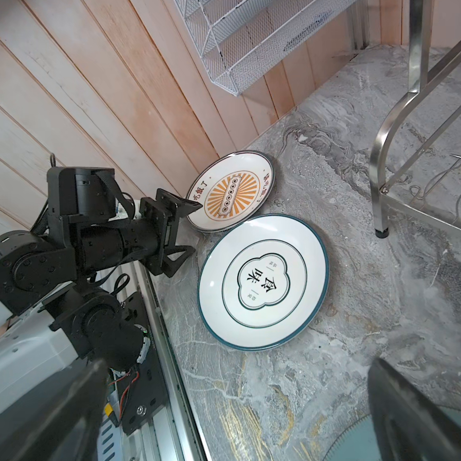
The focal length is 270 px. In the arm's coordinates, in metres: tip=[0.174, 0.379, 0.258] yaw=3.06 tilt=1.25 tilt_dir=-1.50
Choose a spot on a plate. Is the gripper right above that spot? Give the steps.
Plate: pixel (264, 278)
Going straight down, the gripper lands at: (340, 442)
Gap right in the image ≈ -0.062 m
Gap up in the image ≈ 0.185 m
Image right, in the arm's axes = (cos(yaw), sin(yaw)) = (cos(3.06), sin(3.06)) = (-0.997, 0.082)
Image up, in the arm's axes = (-sin(yaw), cos(yaw)) = (-0.082, -0.997)
Move = gap right × image right + gap up × image up = -0.062 × (-0.997, 0.082) + 0.185 × (-0.082, -0.997) = (0.047, -0.190) m
Goal = tip + move = (0.174, 0.379) + (0.047, -0.190) = (0.221, 0.189) m
Distance to move = √(0.047² + (-0.190)²) = 0.196 m
Lined up (within 0.02 m)? 0.196 ≥ 0.02, so no
